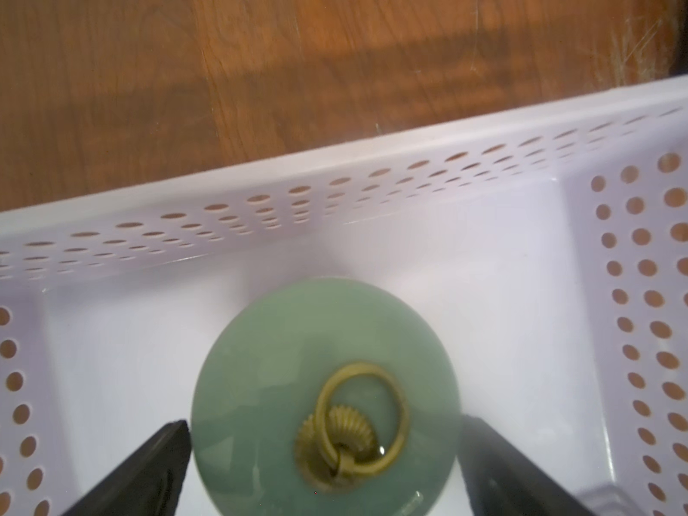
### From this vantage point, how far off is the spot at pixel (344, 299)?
about 3 in

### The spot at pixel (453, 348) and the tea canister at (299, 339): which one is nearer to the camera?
the tea canister at (299, 339)

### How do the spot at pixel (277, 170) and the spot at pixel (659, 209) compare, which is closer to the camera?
the spot at pixel (277, 170)

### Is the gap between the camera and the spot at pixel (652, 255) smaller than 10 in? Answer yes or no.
yes

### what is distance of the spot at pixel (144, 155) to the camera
about 6 in

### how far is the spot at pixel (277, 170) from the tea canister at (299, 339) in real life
about 2 in

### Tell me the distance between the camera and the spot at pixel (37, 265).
about 5 in

